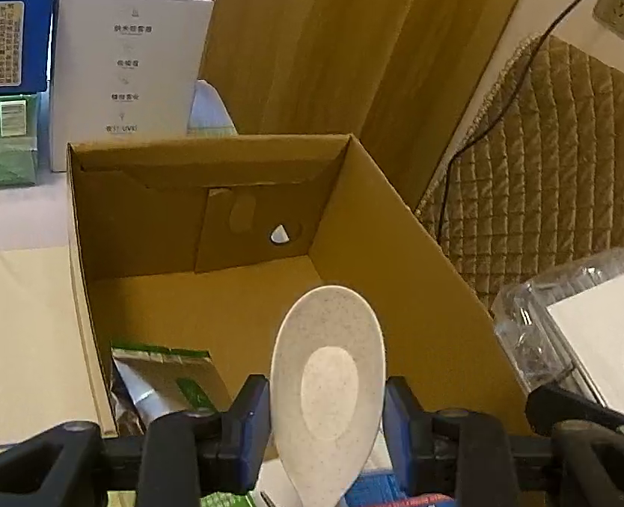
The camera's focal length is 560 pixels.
Straight-line distance, the silver-green packet at (167, 383) to the speckled cream spoon at (328, 383): 199 mm.
Depth comparison of the speckled cream spoon at (328, 383) and the silver-green packet at (167, 383): the farther is the silver-green packet.
In the depth comparison of the open cardboard box at (161, 241) and the spot at (301, 307), the closer one is the spot at (301, 307).
From the lens, the spot at (225, 319) is about 425 mm away.
The spot at (464, 422) appears at a camera distance of 101 mm.
In this image, the depth of the spot at (272, 51) is roughly 699 mm.
The depth of the spot at (327, 425) is 152 mm.
